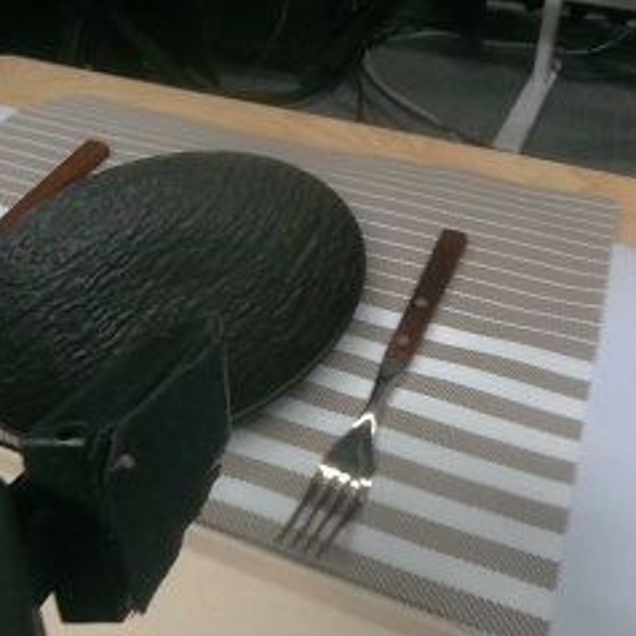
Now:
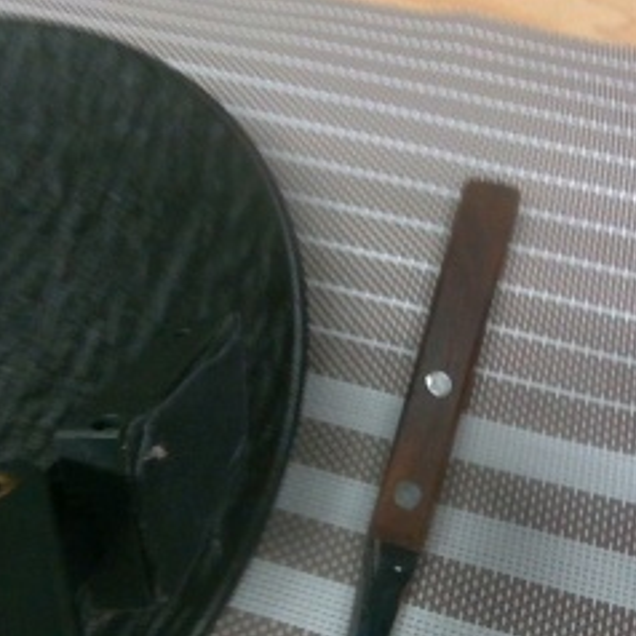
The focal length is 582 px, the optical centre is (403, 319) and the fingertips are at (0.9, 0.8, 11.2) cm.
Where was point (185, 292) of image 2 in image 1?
[310, 261]
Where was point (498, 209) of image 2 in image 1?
[456, 241]
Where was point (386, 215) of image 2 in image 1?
[403, 245]
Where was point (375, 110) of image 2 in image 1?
[402, 203]
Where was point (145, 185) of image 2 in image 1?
[294, 220]
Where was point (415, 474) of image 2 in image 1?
[406, 336]
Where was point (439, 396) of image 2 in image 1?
[421, 308]
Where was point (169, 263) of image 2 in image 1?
[304, 250]
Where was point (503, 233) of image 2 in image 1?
[457, 251]
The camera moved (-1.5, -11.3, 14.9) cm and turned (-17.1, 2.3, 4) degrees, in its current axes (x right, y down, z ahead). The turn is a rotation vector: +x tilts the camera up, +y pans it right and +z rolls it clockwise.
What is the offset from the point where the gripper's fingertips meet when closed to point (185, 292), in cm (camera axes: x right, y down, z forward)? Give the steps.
Match in image 1: (310, 261)
Lens distortion: small
Without the rotation = (310, 261) rotated by (17.1, -2.3, -4) degrees = (267, 82)
Shift in y = 82 - 292 = -210 px
Pixels from centre = 82 - 319 = -237 px
Depth = (focal length * move down - pixels from centre * move ahead) / shift = (582 * (-11.3) - (-237) * 14.9) / (-210) = (-6576.6 - (-3531.3)) / (-210) = -3045.3 / (-210) = 14.5 cm
Right of the camera = (x - centre x) * depth / focal length = (185 - 403) * 14.5 / 582 = -5.4 cm
Down from the camera = (y - centre y) * depth / focal length = (292 - 319) * 14.5 / 582 = -0.7 cm
Offset = (right, down, depth) - fingertips = (-5.4, -0.7, 14.5) - (0.9, 0.8, 11.2) = (-6.3, -1.5, 3.3) cm
Between the fingers? no
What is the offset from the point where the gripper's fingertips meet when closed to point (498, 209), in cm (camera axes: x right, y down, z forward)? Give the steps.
Match in image 1: (456, 241)
Lens distortion: small
Without the rotation = (456, 241) rotated by (17.1, -2.3, -4) degrees = (424, 48)
Shift in y = 48 - 209 = -161 px
Pixels from centre = 48 - 319 = -271 px
Depth = (focal length * move down - pixels from centre * move ahead) / shift = (582 * (-11.3) - (-271) * 14.9) / (-161) = (-6576.6 - (-4037.9)) / (-161) = -2538.7 / (-161) = 15.8 cm
Right of the camera = (x - centre x) * depth / focal length = (498 - 403) * 15.8 / 582 = 2.6 cm
Down from the camera = (y - centre y) * depth / focal length = (209 - 319) * 15.8 / 582 = -3.0 cm
Offset = (right, down, depth) - fingertips = (2.6, -3.0, 15.8) - (0.9, 0.8, 11.2) = (1.7, -3.8, 4.6) cm
Between the fingers? no
